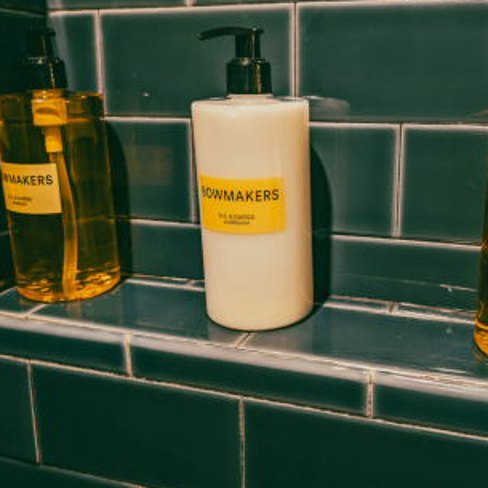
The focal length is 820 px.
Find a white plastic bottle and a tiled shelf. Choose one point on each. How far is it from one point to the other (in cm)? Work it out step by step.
White plastic bottle: pixel (253, 194), depth ~ 48.4 cm
Tiled shelf: pixel (312, 365), depth ~ 47.9 cm
Gap in the image plane ~ 10.6 cm
Depth gap = 48.4 - 47.9 = 0.5 cm
Total distance = sqrt(gap in the image plane**2 + depth gap**2) = sqrt(10.6**2 + 0.5**2) = 10.6 cm
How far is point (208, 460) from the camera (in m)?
0.513
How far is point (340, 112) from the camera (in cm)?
55.1
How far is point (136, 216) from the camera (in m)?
0.622
